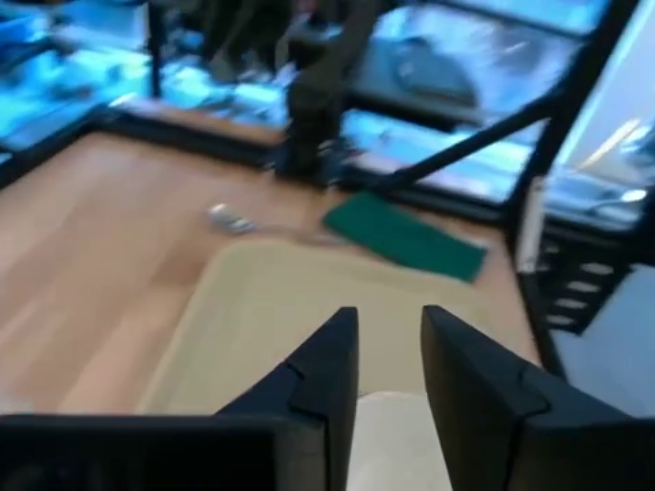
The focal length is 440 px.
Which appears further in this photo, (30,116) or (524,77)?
(524,77)

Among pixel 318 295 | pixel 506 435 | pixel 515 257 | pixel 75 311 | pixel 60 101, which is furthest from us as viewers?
pixel 60 101

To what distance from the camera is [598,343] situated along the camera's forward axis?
5.473 feet

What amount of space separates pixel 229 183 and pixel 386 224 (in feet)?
0.838

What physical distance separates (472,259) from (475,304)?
127 mm

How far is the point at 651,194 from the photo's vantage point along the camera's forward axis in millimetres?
700

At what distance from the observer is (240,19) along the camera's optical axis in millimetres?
467

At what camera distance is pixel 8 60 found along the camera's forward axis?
2749 millimetres

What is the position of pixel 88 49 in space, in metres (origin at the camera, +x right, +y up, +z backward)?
(-1.663, 1.360, -3.119)

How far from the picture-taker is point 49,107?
252.1 centimetres

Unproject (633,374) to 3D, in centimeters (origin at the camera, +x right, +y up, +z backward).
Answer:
(112.3, -47.3, -155.8)

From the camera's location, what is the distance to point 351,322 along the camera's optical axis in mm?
93

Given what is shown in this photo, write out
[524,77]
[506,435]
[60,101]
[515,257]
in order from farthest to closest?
[524,77] > [60,101] > [515,257] > [506,435]

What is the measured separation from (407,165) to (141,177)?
44.8 centimetres

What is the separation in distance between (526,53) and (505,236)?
277.2 cm

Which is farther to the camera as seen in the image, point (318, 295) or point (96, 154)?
point (96, 154)

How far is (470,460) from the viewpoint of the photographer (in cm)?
7.4

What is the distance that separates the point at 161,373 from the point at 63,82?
119.58 inches

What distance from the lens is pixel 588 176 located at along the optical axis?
9.208ft

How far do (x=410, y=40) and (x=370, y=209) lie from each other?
0.869 metres

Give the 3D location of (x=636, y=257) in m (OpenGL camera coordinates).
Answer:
(0.528, -0.020, -0.730)

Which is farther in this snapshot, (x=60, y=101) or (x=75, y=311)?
(x=60, y=101)

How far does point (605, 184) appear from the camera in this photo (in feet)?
9.043
